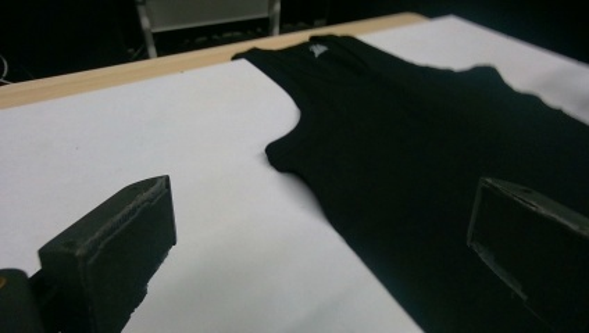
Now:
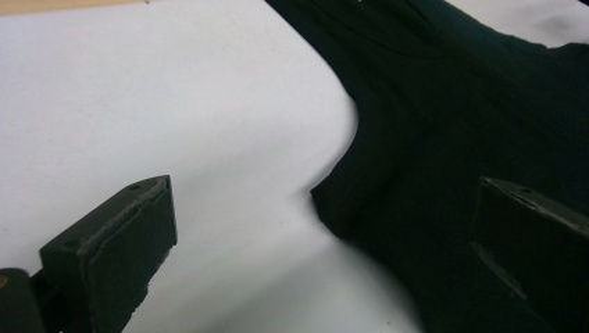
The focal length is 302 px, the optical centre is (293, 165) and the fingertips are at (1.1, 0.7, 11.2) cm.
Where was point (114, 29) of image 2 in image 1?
[162, 86]
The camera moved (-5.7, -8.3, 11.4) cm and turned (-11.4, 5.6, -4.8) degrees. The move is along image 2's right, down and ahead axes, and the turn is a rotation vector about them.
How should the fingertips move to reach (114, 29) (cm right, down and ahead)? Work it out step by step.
Same point in image 1: (162, 86)
Lens distortion: small
With the camera's turn undone = (162, 86) rotated by (11.4, -5.6, 4.8) degrees = (123, -3)
Shift in y = -3 - 29 = -32 px
Pixels from centre = -3 - 165 = -168 px
Depth = (focal length · move down - pixels from centre · move ahead) / shift = (302 · (-8.3) - (-168) · 11.4) / (-32) = (-2506.6 - (-1915.2)) / (-32) = -591.4 / (-32) = 18.5 cm
Right of the camera = (x - centre x) · depth / focal length = (114 - 293) · 18.5 / 302 = -11.0 cm
Down from the camera = (y - centre y) · depth / focal length = (29 - 165) · 18.5 / 302 = -8.3 cm
From the fingertips = (right, down, depth) - fingertips = (-11.0, -8.3, 18.5) - (1.1, 0.7, 11.2) = (-12.1, -9.0, 7.3) cm
Would closing now pinch that exact spot? no
